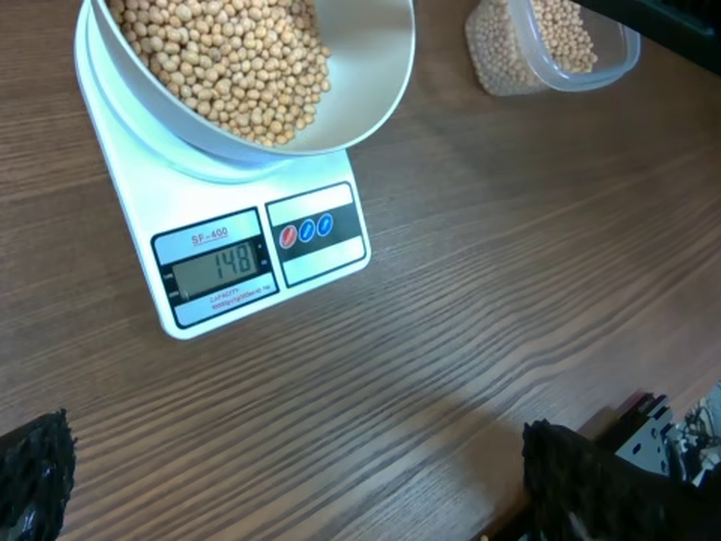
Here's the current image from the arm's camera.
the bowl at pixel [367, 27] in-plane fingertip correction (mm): 33 right, 75 up
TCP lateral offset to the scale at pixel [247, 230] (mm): 38 left
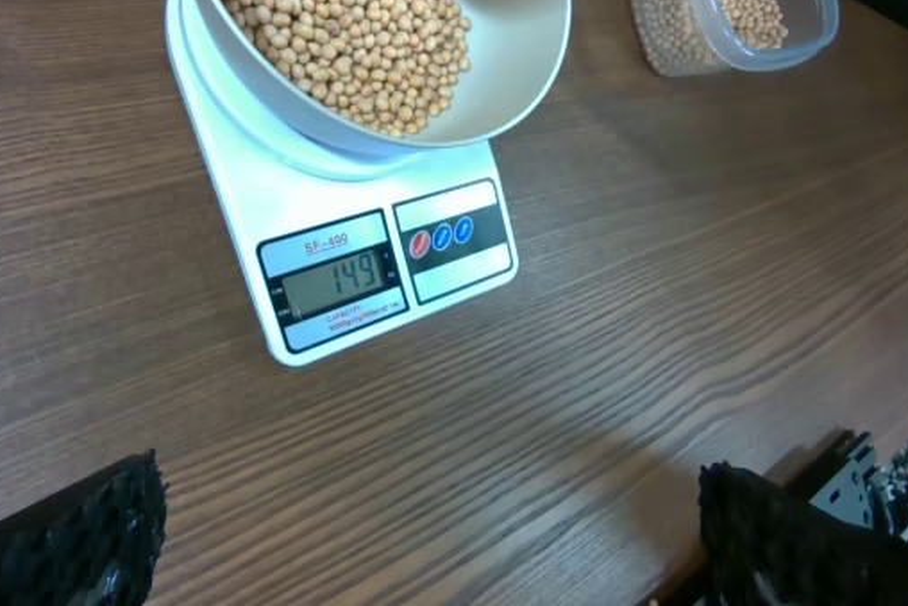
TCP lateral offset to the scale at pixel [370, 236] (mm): 38 left
